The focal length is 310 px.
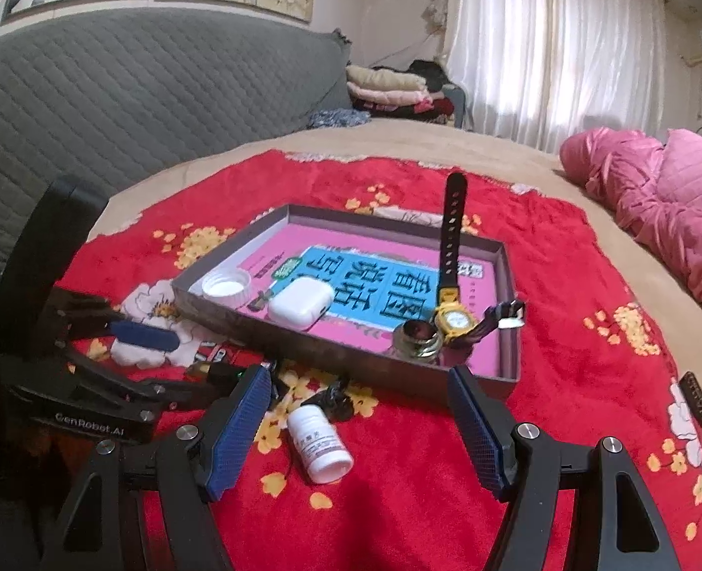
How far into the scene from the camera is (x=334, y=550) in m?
0.118

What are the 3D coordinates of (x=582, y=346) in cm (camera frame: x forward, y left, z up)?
(23.9, -22.9, -6.1)

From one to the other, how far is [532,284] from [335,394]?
0.273 metres

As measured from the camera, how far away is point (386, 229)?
0.393 metres

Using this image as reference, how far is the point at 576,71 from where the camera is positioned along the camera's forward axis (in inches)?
62.79

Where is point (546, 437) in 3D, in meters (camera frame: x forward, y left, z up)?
(0.066, -0.055, -0.043)

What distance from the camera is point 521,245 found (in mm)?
403

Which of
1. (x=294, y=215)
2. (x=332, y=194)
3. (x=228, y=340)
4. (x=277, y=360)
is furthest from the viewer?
(x=332, y=194)

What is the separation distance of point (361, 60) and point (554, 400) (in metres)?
2.856

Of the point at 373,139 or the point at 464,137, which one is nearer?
the point at 373,139

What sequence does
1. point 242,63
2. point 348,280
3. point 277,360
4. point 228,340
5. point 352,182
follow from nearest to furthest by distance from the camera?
point 277,360 < point 228,340 < point 348,280 < point 352,182 < point 242,63

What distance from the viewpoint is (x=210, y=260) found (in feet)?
1.007

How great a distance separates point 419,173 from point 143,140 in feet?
2.387

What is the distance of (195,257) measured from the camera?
36.9 cm

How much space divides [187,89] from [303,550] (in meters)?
1.063

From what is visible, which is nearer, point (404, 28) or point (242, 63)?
point (242, 63)

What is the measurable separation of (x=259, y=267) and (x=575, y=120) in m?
2.900

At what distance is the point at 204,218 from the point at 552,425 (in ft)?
1.657

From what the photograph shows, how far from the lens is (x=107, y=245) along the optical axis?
0.355 m

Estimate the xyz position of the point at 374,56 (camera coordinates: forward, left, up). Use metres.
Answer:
(2.183, -0.195, 2.027)

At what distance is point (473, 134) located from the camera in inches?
56.58

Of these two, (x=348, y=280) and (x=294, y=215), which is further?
(x=294, y=215)

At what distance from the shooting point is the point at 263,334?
0.758 feet
